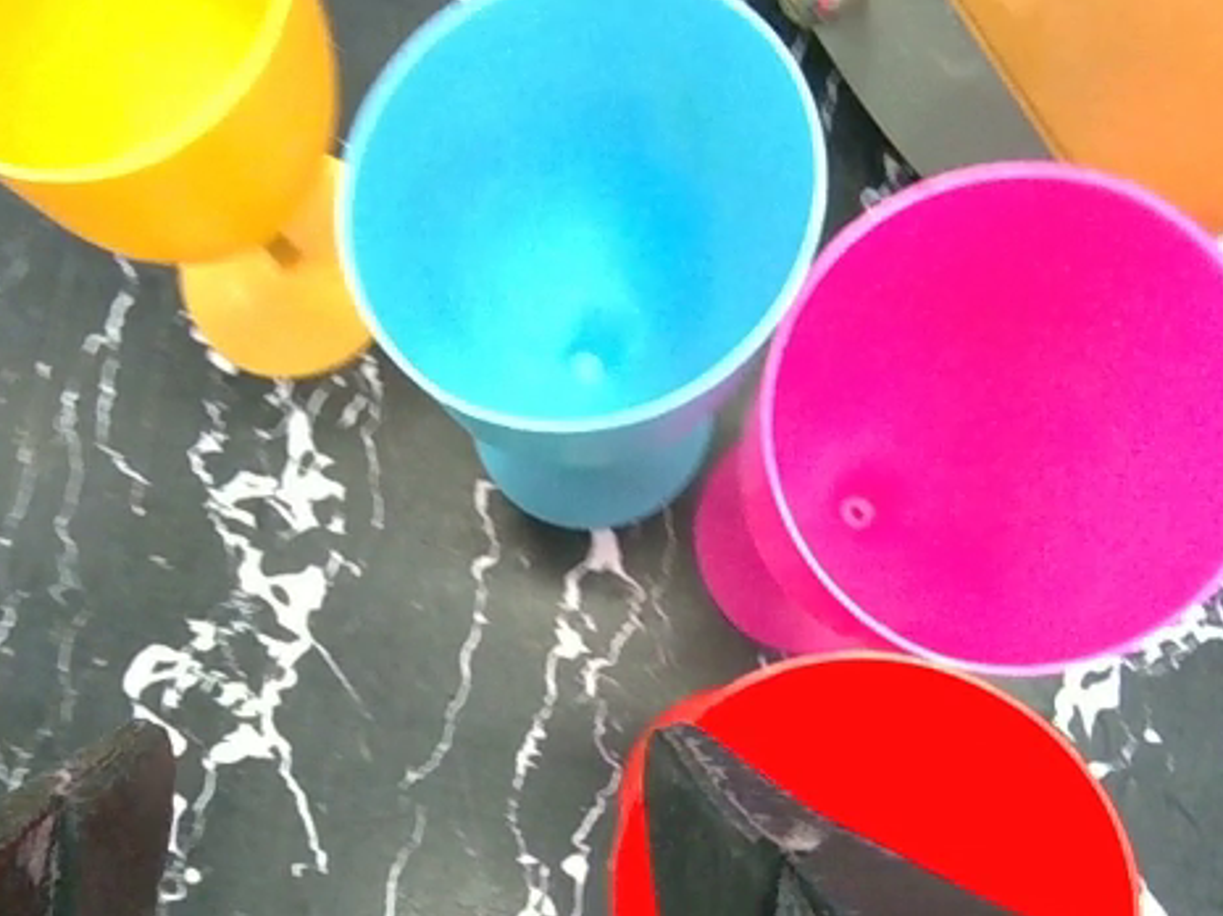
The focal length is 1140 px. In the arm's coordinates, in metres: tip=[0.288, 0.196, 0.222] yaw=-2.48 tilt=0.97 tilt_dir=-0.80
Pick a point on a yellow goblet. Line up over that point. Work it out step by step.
Yellow goblet: at (122, 85)
Spot straight below the gripper: (532, 723)
Offset right in the picture: about -0.092 m
Offset up in the picture: about 0.160 m
Picture right, in the arm's axes = (cos(yaw), sin(yaw)) = (cos(-2.48), sin(-2.48)) = (-0.789, -0.614)
Picture up, in the arm's axes = (-sin(yaw), cos(yaw)) = (0.614, -0.789)
Move = offset right * picture right + offset up * picture up = -0.092 * (-0.789, -0.614) + 0.160 * (0.614, -0.789) = (0.171, -0.070) m
New position = tip + move = (0.288, 0.196) + (0.171, -0.070) = (0.459, 0.126) m
Distance to move = sqrt(0.171^2 + (-0.070)^2) = 0.185 m
Lined up before the move (within 0.02 m)? 0.185 >= 0.02, so no
